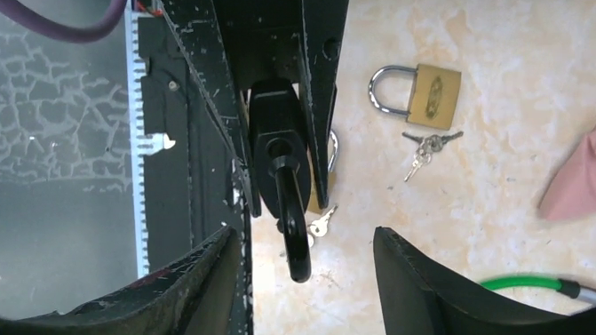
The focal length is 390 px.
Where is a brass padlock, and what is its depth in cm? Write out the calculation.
Pixel: (430, 112)
Endpoints: (370, 84), (457, 101)
Apparent span = sqrt((457 - 370)^2 + (101 - 84)^2) = 89 px
Physical span: about 10.0 cm
Depth = focal length * physical span / apparent span = 390 * 10.0 / 89 = 43.8 cm
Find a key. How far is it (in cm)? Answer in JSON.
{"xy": [317, 227], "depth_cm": 45.7}
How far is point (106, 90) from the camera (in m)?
0.43
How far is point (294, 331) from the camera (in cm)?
46.9
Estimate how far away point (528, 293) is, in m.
0.47
